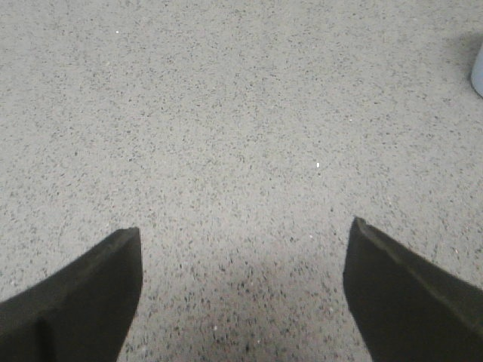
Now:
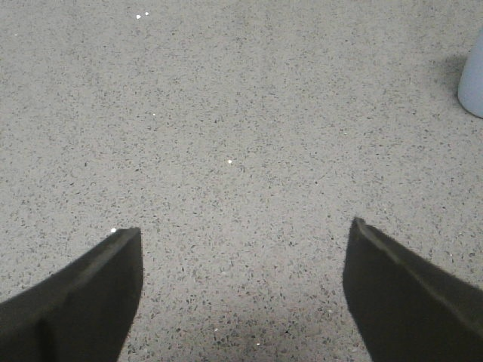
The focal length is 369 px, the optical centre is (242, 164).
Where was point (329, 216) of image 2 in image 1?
[332, 210]
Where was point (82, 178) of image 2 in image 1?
[73, 168]
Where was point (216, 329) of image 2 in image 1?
[215, 328]
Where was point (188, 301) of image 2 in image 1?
[186, 299]
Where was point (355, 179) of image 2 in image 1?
[360, 170]
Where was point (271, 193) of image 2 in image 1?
[271, 185]
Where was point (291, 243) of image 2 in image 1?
[292, 239]
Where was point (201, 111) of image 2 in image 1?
[197, 94]
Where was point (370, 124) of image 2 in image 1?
[377, 110]
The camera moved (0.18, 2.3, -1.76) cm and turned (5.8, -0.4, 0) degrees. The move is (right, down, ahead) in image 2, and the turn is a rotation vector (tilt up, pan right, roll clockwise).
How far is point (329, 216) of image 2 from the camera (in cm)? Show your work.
Same point in image 1: (332, 210)
Lens distortion: small
Corrected for the turn = (332, 210) rotated by (-5.8, 0.4, 0) degrees = (336, 249)
Parallax in y = 249 − 216 = 33 px
Pixels from centre = 249 − 164 = 85 px
Depth = (focal length × move down − pixels from centre × move ahead) / parallax = (369 × 2.3 − 85 × (-1.76)) / 33 = (848.7 − (-149.6)) / 33 = 998.3 / 33 = 30.3 cm
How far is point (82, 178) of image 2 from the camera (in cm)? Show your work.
Same point in image 1: (73, 168)
Lens distortion: small
Corrected for the turn = (73, 168) rotated by (-5.8, 0.4, 0) degrees = (75, 205)
Parallax in y = 205 − 178 = 27 px
Pixels from centre = 205 − 164 = 41 px
Depth = (focal length × move down − pixels from centre × move ahead) / parallax = (369 × 2.3 − 41 × (-1.76)) / 27 = (848.7 − (-72.16)) / 27 = 920.86 / 27 = 34.1 cm
